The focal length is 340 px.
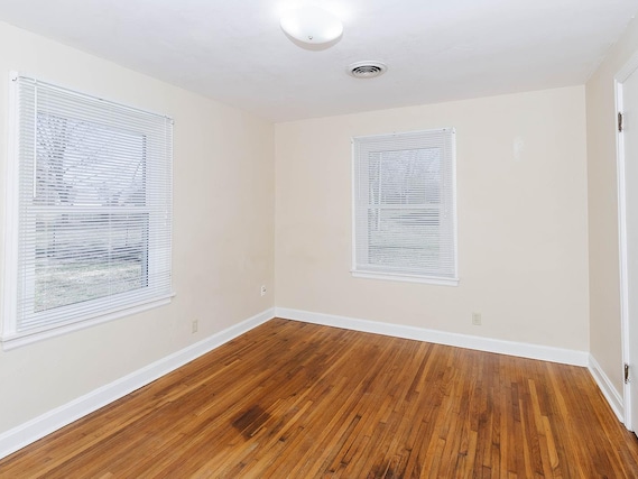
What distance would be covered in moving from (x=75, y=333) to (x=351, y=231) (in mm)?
2716

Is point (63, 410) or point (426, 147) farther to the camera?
point (426, 147)

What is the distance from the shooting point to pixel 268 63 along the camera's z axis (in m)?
2.58

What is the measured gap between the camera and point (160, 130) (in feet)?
9.60

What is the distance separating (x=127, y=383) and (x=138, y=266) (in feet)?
2.96

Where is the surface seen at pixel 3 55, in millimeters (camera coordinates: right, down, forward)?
(-1826, -1068, 2045)

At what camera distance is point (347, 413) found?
7.68 ft

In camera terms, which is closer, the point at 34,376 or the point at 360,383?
the point at 34,376

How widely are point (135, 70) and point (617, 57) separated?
3.45m

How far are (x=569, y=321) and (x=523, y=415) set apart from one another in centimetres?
126

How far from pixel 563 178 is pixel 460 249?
109 cm

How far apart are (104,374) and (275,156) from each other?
2.96m

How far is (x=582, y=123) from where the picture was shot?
2904 millimetres

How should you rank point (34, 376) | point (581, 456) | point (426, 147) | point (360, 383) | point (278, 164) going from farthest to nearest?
point (278, 164) → point (426, 147) → point (360, 383) → point (34, 376) → point (581, 456)

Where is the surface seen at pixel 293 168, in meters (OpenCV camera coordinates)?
(-0.32, -0.90, 4.34)

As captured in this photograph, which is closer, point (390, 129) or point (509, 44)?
point (509, 44)

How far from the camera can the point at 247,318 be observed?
158 inches

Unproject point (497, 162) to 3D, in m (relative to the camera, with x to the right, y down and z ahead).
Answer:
(1.73, -0.75, 3.23)

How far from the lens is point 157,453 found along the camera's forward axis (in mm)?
1999

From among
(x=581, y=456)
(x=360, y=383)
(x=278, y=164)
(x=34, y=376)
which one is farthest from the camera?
(x=278, y=164)

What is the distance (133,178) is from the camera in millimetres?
2744

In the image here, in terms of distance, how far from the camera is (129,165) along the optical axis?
271 cm

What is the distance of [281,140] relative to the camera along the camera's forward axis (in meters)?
4.39
